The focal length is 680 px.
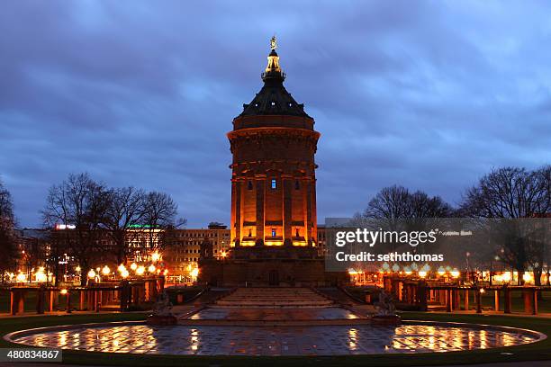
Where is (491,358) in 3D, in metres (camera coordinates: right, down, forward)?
(7.99, 6.49, 25.03)

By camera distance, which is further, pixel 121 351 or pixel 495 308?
pixel 495 308

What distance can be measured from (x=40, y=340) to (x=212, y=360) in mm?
11497

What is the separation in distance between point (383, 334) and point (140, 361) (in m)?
15.5

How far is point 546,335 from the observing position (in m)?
33.7

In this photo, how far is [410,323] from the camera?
43469mm

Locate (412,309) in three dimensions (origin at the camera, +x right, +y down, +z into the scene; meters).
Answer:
(11.84, 10.91, 58.28)

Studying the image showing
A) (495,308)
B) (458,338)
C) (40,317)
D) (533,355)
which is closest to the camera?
(533,355)

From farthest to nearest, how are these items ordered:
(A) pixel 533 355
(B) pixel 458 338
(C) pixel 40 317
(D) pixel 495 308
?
(D) pixel 495 308 → (C) pixel 40 317 → (B) pixel 458 338 → (A) pixel 533 355

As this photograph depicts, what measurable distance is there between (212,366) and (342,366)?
453cm

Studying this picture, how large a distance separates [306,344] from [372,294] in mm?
42932

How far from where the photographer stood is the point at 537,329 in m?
37.5

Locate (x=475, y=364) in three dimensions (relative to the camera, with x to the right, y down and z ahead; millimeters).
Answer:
(7115, 6443, 24000)

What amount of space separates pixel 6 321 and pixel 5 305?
23786mm

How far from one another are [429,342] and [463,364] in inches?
310

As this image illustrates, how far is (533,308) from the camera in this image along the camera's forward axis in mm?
52625

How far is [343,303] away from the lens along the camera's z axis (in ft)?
210

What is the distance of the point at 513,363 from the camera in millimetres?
23562

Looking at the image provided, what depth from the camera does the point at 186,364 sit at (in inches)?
942

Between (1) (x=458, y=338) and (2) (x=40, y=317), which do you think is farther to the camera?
(2) (x=40, y=317)

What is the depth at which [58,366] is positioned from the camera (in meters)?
23.0

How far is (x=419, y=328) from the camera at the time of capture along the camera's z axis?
39656 millimetres

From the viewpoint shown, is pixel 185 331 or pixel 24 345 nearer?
pixel 24 345
